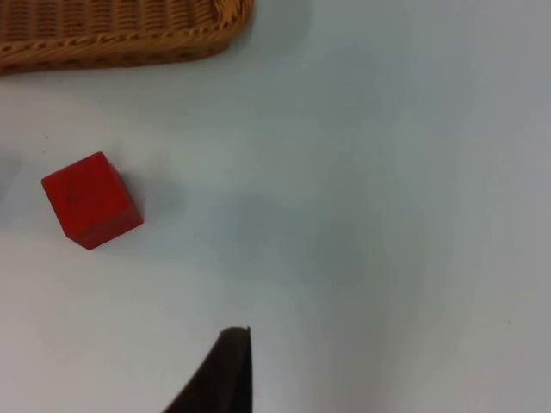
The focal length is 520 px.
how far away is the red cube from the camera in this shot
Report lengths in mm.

The picture puts the red cube at a depth of 383 millimeters.

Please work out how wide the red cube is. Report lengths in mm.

The real width of the red cube is roughly 53 millimeters.

